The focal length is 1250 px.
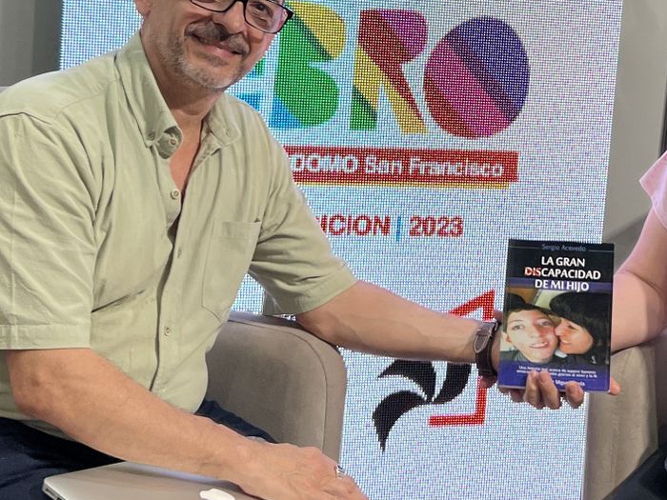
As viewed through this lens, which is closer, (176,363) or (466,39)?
(176,363)

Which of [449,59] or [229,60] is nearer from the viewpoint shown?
[229,60]

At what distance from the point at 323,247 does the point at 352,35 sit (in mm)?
587

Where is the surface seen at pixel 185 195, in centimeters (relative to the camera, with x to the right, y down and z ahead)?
(-22, -8, 192)

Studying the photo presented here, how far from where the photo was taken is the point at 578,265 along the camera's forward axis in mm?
1952

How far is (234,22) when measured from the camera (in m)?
1.87

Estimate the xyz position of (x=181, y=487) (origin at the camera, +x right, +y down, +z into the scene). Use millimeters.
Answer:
(-204, 323, 1754)

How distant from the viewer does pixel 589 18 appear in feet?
8.58

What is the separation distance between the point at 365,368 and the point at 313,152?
0.48 m

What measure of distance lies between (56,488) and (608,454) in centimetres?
91

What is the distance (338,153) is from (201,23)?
753mm

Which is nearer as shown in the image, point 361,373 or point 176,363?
point 176,363

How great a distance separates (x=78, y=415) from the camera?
1.72 m

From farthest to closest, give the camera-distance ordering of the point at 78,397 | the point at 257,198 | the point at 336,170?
the point at 336,170 > the point at 257,198 > the point at 78,397

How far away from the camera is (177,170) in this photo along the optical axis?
195 cm

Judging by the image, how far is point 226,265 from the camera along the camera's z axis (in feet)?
6.57

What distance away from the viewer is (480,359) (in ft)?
7.01

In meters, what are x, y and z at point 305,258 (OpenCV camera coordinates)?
(-0.05, 0.01, 2.13)

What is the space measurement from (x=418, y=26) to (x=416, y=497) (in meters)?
1.01

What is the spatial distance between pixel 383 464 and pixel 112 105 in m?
1.17

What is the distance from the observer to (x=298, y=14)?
2522 millimetres

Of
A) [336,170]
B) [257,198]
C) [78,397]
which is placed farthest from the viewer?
[336,170]

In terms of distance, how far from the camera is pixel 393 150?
2596 millimetres
